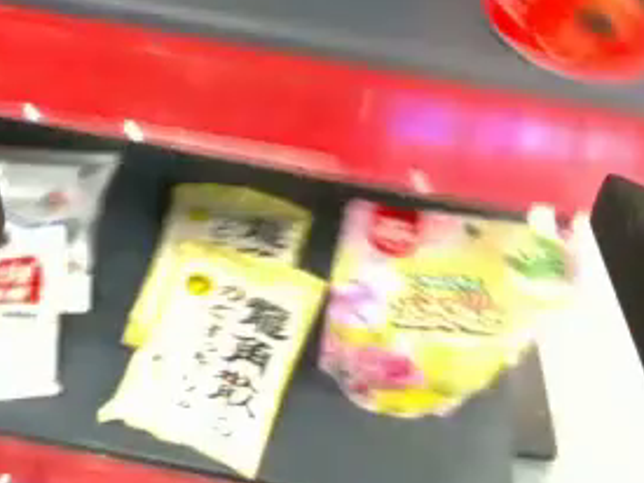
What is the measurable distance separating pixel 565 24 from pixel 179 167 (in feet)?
1.80

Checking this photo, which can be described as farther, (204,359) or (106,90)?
(204,359)

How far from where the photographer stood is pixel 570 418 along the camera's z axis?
1335 millimetres

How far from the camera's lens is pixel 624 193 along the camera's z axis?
123 millimetres

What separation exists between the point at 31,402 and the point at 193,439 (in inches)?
5.41

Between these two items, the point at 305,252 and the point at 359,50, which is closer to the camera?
the point at 359,50

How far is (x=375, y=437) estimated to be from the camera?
66.3 cm

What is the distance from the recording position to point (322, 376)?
686 mm

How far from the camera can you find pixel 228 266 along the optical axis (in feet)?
2.31

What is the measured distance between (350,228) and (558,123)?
27.2 cm

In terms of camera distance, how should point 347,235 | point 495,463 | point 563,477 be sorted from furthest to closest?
point 563,477 > point 495,463 > point 347,235

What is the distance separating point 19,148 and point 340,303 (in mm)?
379

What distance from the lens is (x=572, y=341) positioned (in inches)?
55.16

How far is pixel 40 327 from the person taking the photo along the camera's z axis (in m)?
0.63

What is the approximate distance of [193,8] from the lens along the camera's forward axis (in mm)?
276

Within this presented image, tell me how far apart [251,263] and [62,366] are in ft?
0.63

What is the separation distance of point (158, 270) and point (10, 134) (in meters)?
0.22

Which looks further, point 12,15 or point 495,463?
point 495,463

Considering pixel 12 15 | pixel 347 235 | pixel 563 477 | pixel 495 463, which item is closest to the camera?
pixel 12 15

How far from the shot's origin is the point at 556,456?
4.125 ft

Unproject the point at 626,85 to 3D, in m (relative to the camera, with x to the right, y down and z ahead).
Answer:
(0.107, -0.055, 0.287)

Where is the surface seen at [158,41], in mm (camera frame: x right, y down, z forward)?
(-58, -71, 270)

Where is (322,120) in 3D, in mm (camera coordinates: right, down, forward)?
(0, -43, 282)
